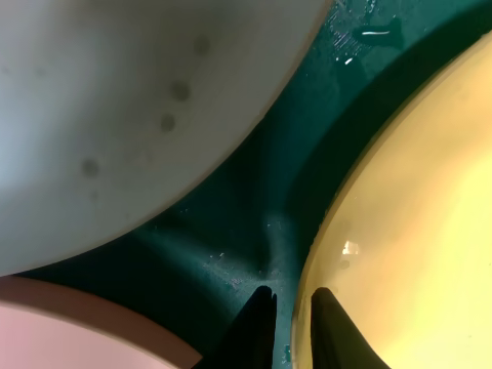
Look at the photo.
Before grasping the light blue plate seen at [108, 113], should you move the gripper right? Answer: no
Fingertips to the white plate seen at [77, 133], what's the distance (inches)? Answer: 2.8 in
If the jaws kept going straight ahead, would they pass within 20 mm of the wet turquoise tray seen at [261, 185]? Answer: no
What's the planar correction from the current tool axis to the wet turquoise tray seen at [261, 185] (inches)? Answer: left 0.3 in; up 1.3 in
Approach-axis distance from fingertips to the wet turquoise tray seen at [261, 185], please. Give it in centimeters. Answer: 1.2 cm
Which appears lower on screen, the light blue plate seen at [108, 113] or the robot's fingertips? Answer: the robot's fingertips
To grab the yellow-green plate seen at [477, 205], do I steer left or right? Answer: right
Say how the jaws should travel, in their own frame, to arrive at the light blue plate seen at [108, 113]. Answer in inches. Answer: left 1.7 in; up 2.1 in; forward 0.2 in
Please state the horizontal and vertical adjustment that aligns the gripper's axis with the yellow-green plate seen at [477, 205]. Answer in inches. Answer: right 2.2 in; up 1.0 in
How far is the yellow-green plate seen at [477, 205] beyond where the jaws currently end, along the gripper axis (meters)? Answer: 0.014 m
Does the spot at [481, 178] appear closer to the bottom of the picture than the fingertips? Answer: no
